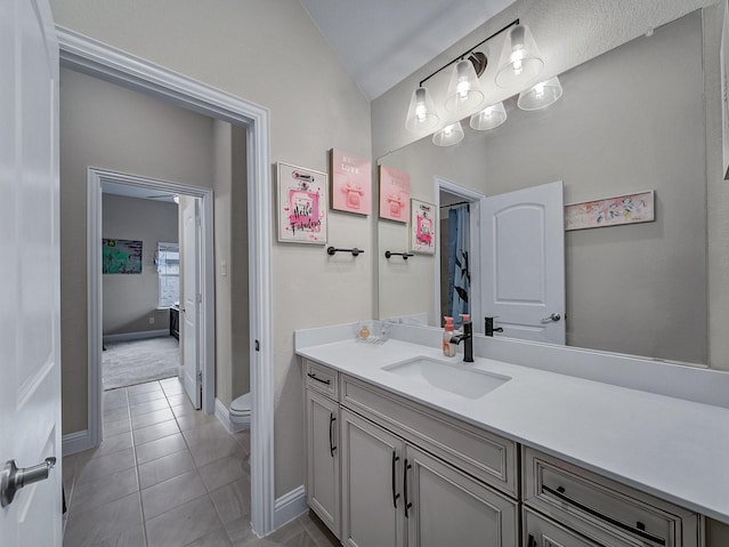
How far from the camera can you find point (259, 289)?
1.53 m

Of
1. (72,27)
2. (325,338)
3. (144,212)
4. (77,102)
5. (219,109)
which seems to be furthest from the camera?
(144,212)

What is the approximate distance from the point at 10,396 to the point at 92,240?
8.07ft

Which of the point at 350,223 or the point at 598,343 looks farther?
the point at 350,223

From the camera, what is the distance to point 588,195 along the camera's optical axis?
117 centimetres

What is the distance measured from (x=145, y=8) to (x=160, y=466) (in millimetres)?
2562

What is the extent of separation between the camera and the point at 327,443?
1453 millimetres

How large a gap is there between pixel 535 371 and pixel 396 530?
2.60ft

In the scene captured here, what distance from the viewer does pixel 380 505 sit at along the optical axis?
3.85ft

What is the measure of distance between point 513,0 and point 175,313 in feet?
21.9

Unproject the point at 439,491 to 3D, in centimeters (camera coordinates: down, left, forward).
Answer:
(69, -24, 98)

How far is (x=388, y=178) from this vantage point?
1.98 meters

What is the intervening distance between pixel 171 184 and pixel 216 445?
2167 millimetres

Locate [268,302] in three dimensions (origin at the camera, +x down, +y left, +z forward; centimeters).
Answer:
(14, 48, 155)

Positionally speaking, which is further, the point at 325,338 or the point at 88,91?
the point at 88,91

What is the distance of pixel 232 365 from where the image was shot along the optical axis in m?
2.54

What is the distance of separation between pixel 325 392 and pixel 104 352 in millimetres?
5438

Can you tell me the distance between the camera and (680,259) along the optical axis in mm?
986

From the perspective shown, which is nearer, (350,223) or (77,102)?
(350,223)

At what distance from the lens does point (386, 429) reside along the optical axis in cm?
115

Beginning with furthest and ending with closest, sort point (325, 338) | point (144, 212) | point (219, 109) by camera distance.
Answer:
point (144, 212)
point (325, 338)
point (219, 109)

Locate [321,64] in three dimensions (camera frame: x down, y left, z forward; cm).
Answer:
(-122, 25, 179)

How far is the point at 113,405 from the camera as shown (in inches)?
118
